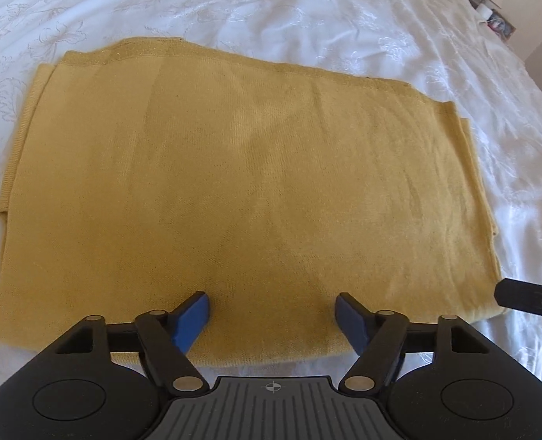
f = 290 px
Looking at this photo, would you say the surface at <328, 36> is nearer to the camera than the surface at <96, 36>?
No
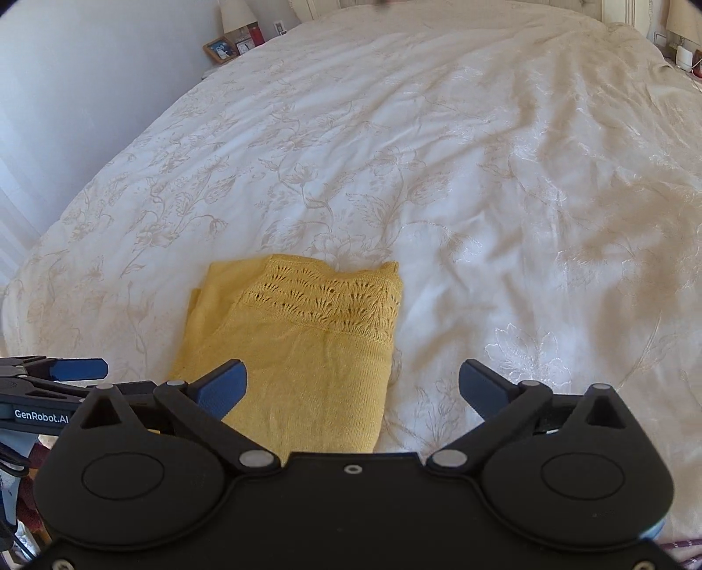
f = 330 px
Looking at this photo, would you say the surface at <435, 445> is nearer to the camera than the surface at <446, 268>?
Yes
